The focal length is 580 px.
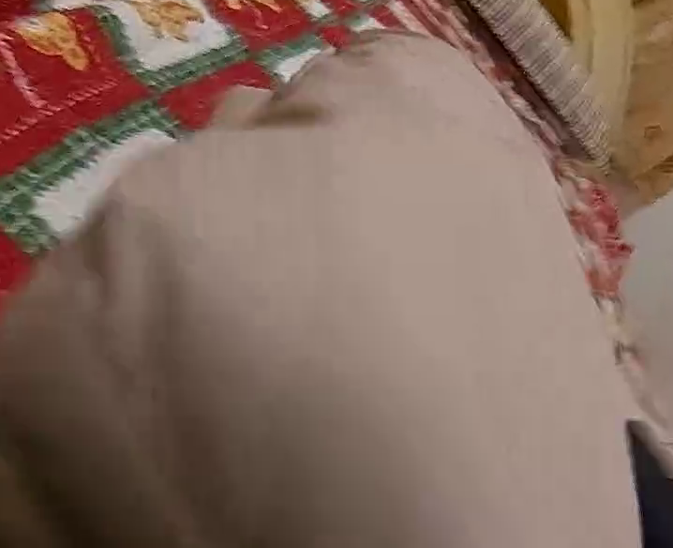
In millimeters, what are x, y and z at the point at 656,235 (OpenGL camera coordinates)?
(1160, 140, -1874)

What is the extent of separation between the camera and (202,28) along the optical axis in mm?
257

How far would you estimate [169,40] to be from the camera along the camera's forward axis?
22.7 centimetres

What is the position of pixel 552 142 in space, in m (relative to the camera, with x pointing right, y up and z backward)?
(0.504, 0.310, -1.267)

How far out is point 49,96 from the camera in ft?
0.517

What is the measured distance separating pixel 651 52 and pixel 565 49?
490 mm

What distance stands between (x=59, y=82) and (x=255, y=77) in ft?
0.411

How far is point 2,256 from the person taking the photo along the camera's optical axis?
121mm

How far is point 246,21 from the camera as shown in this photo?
29.9 cm

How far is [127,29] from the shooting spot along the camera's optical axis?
0.680 feet

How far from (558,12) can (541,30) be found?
33.0 centimetres

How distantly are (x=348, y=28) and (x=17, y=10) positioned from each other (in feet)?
1.076

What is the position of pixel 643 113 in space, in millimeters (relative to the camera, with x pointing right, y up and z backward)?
(975, 518, -1616)

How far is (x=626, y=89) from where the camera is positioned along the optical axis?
1591 mm

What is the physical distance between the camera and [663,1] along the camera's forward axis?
1439mm

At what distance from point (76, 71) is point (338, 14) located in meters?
0.320

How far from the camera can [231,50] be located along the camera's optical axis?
267 mm
